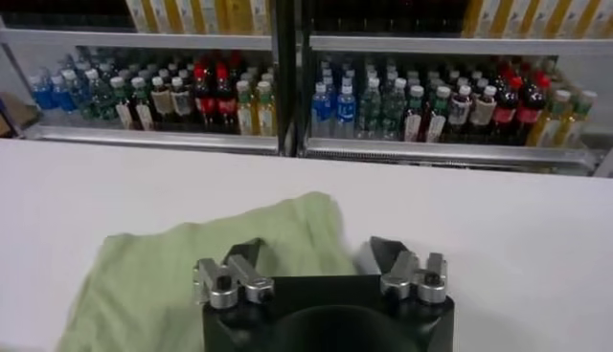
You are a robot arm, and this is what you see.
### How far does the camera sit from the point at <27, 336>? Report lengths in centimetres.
17.9 centimetres

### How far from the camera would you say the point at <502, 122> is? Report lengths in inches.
39.3 inches

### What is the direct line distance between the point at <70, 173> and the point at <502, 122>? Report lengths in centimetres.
111.2 centimetres

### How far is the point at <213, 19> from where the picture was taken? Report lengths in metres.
0.916 metres

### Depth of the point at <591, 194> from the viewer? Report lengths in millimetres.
266 millimetres

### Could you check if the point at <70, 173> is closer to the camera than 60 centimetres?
yes

